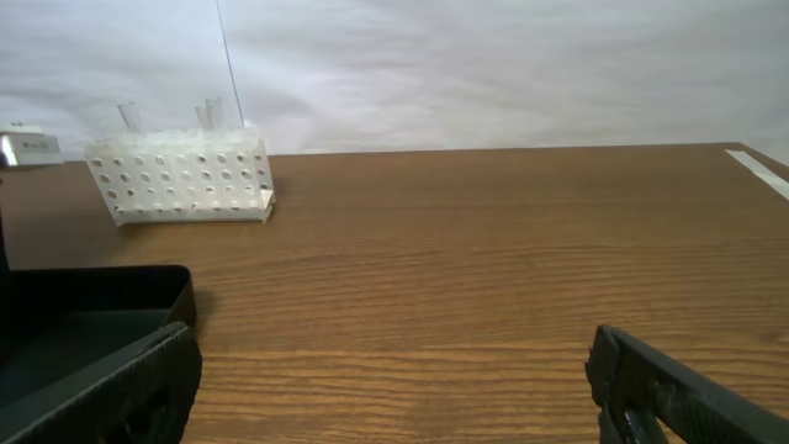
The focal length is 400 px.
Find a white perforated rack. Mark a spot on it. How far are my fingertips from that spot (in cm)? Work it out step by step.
Where the fingertips would meet: pixel (396, 345), depth: about 9.8 cm
White perforated rack: pixel (190, 174), depth: about 43.5 cm
Ahead = object depth - fingertip depth = 43.5 - 9.8 = 33.7 cm
Right of the fingertips: about -22.2 cm
Down from the fingertips: about -8.5 cm
Total distance = sqrt(ahead^2 + right^2 + down^2) = sqrt(33.7^2 + (-22.2)^2 + (-8.5)^2) = 41.2 cm
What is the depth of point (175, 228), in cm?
45.7
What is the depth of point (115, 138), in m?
0.44
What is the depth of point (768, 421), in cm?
5.6
